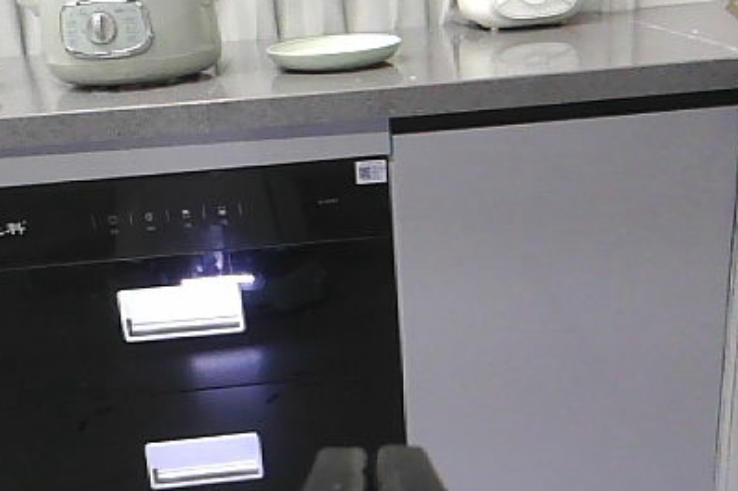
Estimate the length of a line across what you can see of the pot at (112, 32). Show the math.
Physical size ≈ 22.9 cm
Edges: (44, 37), (216, 25)
Size in pixels = √((216 − 44)² + (37 − 25)²) = 172 px
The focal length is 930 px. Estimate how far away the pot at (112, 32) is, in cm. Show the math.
Depth = focal length × physical size ÷ size in pixels = 930 × 22.9 ÷ 172 = 123.8 cm
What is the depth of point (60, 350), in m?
1.275
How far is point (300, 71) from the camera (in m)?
1.318
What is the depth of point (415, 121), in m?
1.183
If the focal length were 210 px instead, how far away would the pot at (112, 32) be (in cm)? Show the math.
Depth = focal length × physical size ÷ size in pixels = 210 × 22.9 ÷ 172 = 28.0 cm
